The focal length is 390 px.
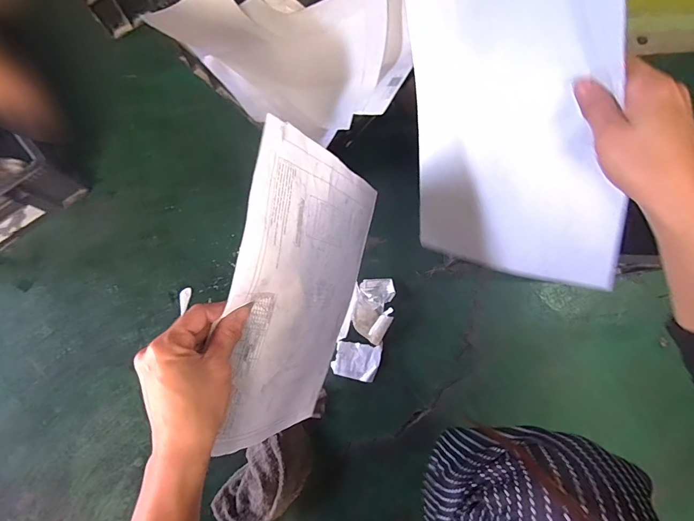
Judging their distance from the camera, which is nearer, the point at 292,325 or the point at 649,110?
the point at 649,110

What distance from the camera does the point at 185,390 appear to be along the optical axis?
265 mm

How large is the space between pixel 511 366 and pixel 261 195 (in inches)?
19.71

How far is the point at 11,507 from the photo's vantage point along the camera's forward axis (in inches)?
21.67

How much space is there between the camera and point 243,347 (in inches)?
13.24

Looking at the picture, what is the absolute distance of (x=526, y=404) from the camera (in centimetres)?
60.2

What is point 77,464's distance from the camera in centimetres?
56.6

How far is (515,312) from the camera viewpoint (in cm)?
63.5

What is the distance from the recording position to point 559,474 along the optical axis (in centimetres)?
25.8

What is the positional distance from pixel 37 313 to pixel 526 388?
30.50 inches

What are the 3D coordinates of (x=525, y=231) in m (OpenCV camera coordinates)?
(0.178, -0.029, 0.387)

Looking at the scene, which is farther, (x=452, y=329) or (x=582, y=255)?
(x=452, y=329)

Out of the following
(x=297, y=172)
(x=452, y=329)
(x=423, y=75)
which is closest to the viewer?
(x=297, y=172)

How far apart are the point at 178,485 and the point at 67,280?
51.1 cm

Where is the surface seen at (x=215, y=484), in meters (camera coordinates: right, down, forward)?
(-0.194, 0.329, 0.571)

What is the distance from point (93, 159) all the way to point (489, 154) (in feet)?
2.019

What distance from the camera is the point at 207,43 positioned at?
0.594 m

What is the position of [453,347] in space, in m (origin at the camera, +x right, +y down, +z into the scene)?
(0.167, 0.135, 0.605)

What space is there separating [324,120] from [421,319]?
32.9 cm

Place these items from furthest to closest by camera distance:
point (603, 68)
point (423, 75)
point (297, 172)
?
point (423, 75), point (297, 172), point (603, 68)

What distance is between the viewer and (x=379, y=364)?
0.600 m

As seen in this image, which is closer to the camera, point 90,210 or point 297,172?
point 297,172

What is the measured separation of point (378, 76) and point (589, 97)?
1.074 feet
